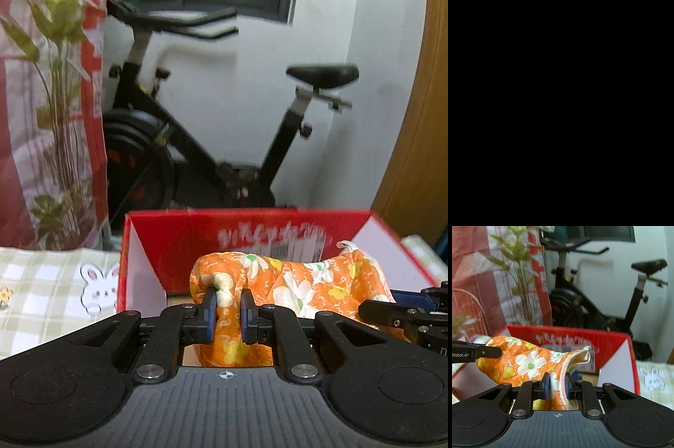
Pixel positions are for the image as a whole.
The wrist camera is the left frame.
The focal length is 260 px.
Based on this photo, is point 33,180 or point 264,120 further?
point 264,120

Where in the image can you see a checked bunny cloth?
(22,296)

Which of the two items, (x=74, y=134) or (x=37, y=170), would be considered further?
(x=74, y=134)

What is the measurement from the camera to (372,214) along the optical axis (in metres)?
0.31

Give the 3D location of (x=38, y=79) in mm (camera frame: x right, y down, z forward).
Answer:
(-398, -316, 392)

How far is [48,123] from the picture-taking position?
47.8 cm

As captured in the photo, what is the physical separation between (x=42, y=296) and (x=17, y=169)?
312 millimetres

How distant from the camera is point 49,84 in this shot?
43.3 centimetres

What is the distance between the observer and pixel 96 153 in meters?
0.73

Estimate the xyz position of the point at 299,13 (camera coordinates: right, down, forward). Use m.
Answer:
(0.308, -0.883, 0.797)

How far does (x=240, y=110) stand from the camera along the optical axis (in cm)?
105.8

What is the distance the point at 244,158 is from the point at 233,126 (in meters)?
0.16

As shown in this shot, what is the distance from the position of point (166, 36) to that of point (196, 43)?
0.14m

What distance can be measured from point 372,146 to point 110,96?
92.4 centimetres

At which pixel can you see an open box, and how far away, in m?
(305, 226), 0.294 m

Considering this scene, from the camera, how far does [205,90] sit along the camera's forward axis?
3.313 feet

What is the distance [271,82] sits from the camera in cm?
98.6

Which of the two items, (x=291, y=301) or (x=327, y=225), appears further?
(x=327, y=225)

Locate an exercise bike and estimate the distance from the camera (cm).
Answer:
(190, 142), 88.4 cm

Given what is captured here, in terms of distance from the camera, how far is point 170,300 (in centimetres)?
30.4
